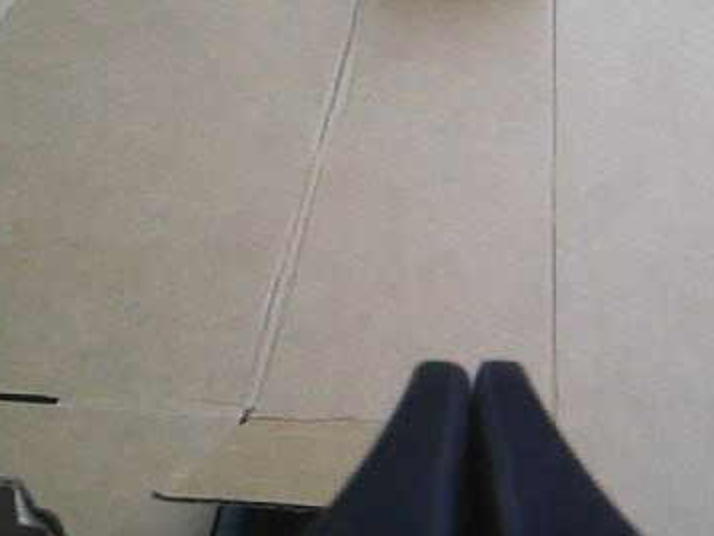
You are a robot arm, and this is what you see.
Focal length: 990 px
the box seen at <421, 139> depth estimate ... 0.424 meters
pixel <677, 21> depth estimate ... 0.478 meters
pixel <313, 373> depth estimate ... 0.340 meters
